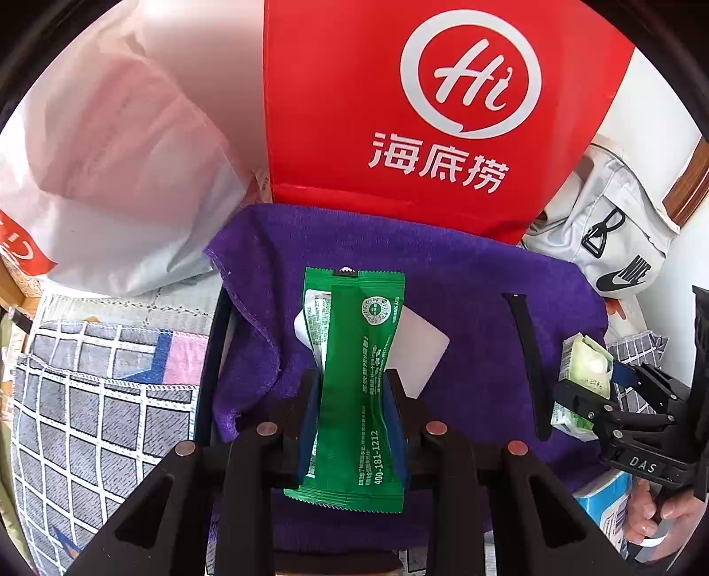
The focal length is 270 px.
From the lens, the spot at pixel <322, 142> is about 142 millimeters away.
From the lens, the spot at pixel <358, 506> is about 97 millimeters away.
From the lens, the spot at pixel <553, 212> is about 199 millimeters away.
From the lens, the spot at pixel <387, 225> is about 189 millimeters away.
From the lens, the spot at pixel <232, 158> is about 157 millimeters away.
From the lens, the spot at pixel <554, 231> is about 220 millimeters away.
